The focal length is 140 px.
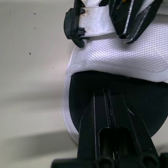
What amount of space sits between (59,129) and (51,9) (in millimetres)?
130

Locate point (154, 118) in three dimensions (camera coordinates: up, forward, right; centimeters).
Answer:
(-2.8, 10.7, 5.8)

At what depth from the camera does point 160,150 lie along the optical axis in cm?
10.7

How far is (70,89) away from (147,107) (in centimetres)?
6.5

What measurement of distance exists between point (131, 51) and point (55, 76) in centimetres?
6.7

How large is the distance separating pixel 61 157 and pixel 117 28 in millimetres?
90

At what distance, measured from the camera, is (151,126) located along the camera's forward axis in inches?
4.14

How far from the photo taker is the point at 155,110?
10.7 centimetres

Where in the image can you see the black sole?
(121, 88)

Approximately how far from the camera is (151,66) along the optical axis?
85 mm

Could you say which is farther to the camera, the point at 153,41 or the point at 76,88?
the point at 76,88

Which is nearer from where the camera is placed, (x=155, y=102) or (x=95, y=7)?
(x=95, y=7)

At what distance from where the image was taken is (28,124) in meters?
0.10

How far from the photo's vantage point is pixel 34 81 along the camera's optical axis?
115 mm

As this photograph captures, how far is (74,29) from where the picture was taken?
0.08 meters

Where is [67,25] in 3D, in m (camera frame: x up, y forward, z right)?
(0.036, 0.086, -0.011)

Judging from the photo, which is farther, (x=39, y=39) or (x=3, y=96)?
(x=39, y=39)

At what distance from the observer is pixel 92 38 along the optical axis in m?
0.09
